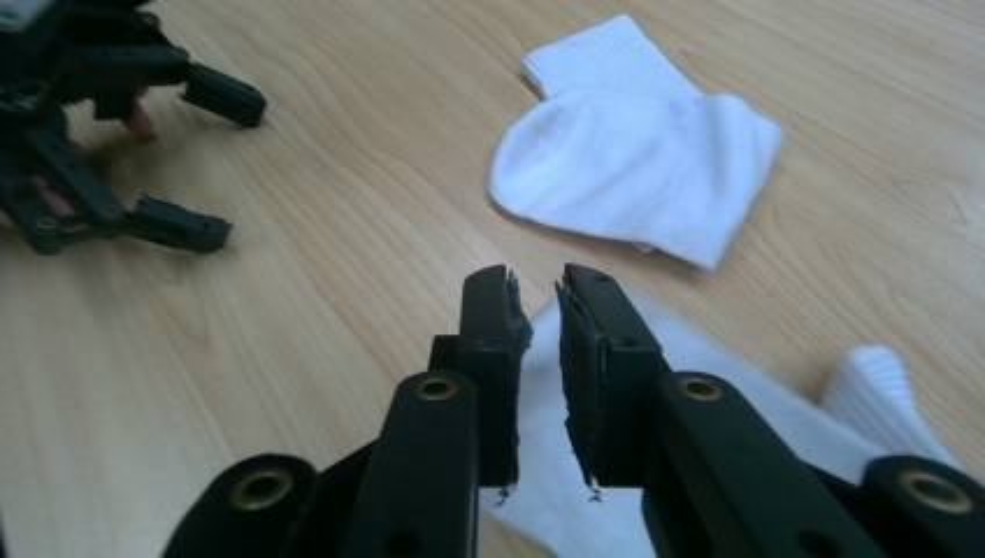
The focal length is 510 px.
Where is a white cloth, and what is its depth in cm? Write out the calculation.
Location: (635, 159)
Edges: (538, 105), (766, 179)
Span in the image = sqrt((766 - 538)^2 + (179 - 105)^2) = 240 px
Actual span: about 11.1 cm
Depth = focal length * actual span / span in the image = 510 * 11.1 / 240 = 23.6 cm
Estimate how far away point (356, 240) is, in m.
0.249
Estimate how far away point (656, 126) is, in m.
0.243
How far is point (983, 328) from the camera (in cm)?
19.1
